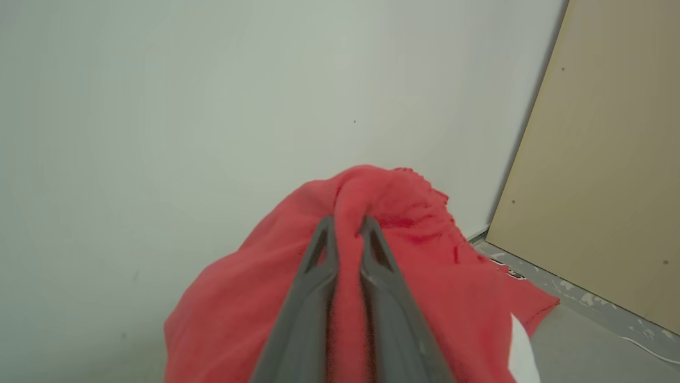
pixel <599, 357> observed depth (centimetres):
39.8
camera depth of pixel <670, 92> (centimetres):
83.4
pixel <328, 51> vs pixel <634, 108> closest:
pixel <328, 51>
